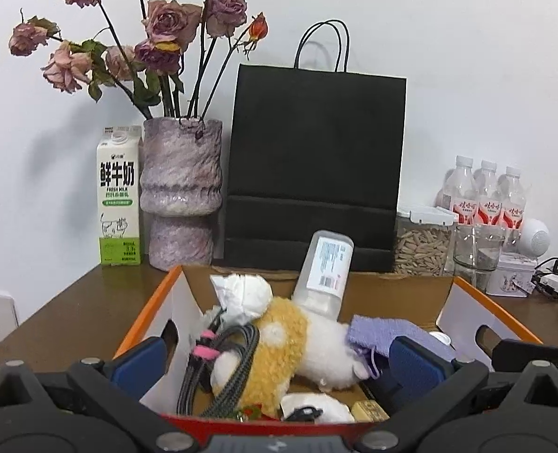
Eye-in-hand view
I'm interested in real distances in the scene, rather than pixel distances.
Checking: how far is pixel (371,105) from pixel (392,387)? A rough figure will do. Reply in plain English.
Just about 39 centimeters.
Estimate the distance between the camera and pixel (232,169). A rough figure will do. Reply in plain English.
About 51 centimeters.
Does the gap between the lens and pixel (392,387) exceed 10 centimeters?
yes
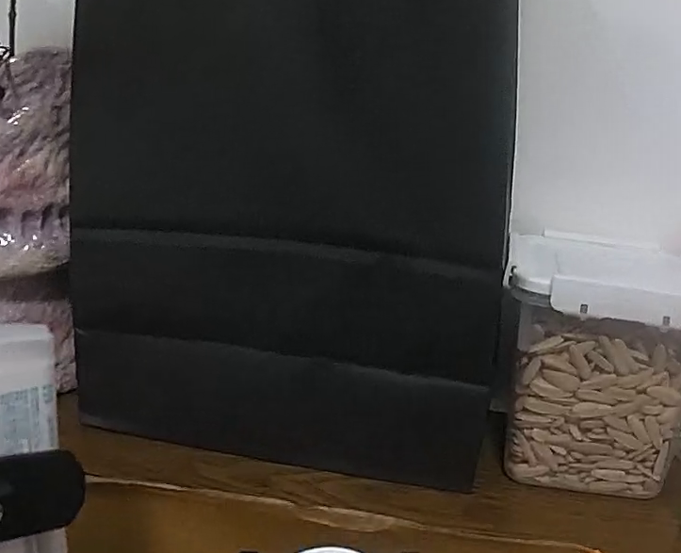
Checking: how far is pixel (519,158) from pixel (19,235)? A rough figure will do. Reply in plain English.
Just about 32 centimeters.
Estimate the distance between the camera and pixel (180,551). A rough figure will do. Reply in plain English.
About 25 centimeters.
Does the gap between the lens and pixel (519,158) exceed 110 centimeters?
no
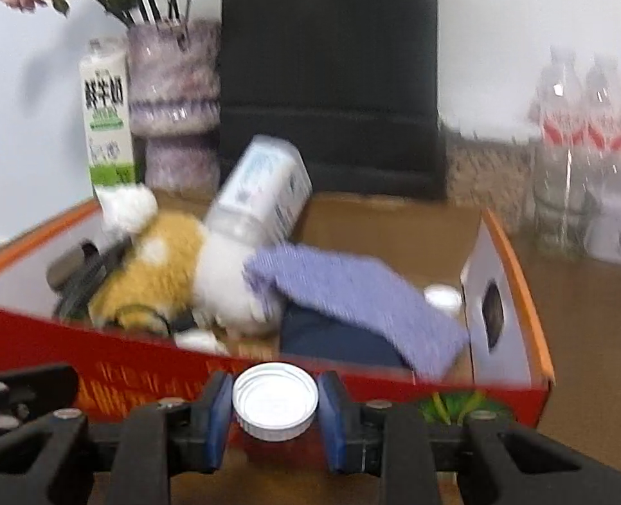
Checking: how far is pixel (487,85) from pixel (103,405)? A rough figure will do. Reply in plain English.
Just about 56 centimeters.
Estimate the distance between the camera and pixel (185,170). A rough figure will do. Reply in plain English.
About 60 centimeters.
Does the gap between the lens and pixel (404,233) exceed 60 centimeters?
no
